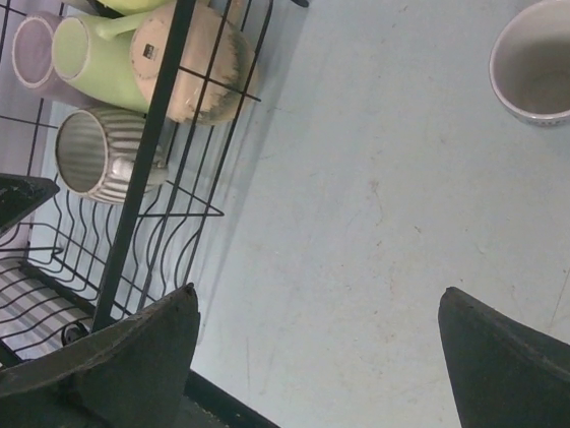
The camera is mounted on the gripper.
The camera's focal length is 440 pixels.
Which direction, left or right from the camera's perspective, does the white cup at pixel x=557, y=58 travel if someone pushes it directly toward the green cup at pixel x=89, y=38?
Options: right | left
left
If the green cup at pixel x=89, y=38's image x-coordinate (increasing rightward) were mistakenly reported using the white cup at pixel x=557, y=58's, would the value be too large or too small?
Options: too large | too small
too large
